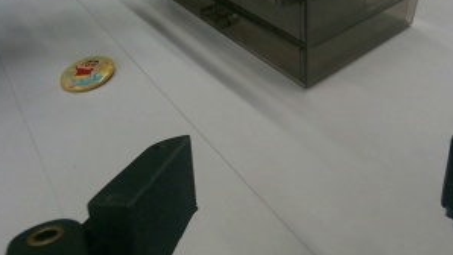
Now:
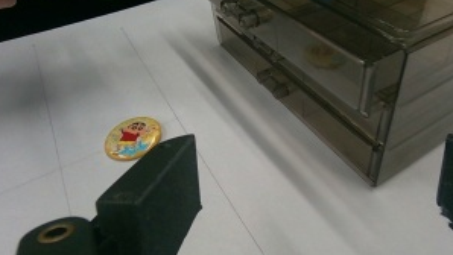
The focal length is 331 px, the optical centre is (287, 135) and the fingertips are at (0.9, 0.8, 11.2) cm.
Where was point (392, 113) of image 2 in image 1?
[306, 6]
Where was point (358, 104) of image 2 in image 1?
out of view
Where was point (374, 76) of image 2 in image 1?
out of view
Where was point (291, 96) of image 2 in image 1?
[233, 26]
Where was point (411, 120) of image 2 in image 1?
[327, 19]
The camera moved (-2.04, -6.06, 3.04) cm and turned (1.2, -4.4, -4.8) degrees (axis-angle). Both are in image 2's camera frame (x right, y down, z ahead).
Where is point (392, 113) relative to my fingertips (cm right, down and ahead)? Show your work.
Match in image 1: (306, 6)
Lens distortion: small
Without the rotation = (306, 6) rotated by (-1.2, 4.4, 4.8) degrees = (342, 16)
Disparity in y = 16 - 113 = -97 px
Pixels from centre = 16 - 135 = -119 px
Depth = (focal length · move down - pixels from centre · move ahead) / disparity = (331 · (-6.06) - (-119) · 3.04) / (-97) = (-2005.86 - (-361.76)) / (-97) = -1644.1 / (-97) = 16.9 cm
Right of the camera = (x - centre x) · depth / focal length = (392 - 287) · 16.9 / 331 = 5.4 cm
Down from the camera = (y - centre y) · depth / focal length = (113 - 135) · 16.9 / 331 = -1.1 cm
From the fingertips = (right, down, depth) - fingertips = (5.4, -1.1, 16.9) - (0.9, 0.8, 11.2) = (4.5, -1.9, 5.7) cm
Between the fingers? no
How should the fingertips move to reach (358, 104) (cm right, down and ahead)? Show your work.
Match in image 1: out of view, so can't triangulate
Estimated depth ≈ 16.0 cm
Right of the camera = (x - centre x) · depth / focal length = (358 - 287) · 16.0 / 331 = 3.4 cm
Down from the camera = (y - centre y) · depth / focal length = (104 - 135) · 16.0 / 331 = -1.5 cm
From the fingertips = (right, down, depth) - fingertips = (3.4, -1.5, 16.0) - (0.9, 0.8, 11.2) = (2.5, -2.3, 4.8) cm
Between the fingers? no
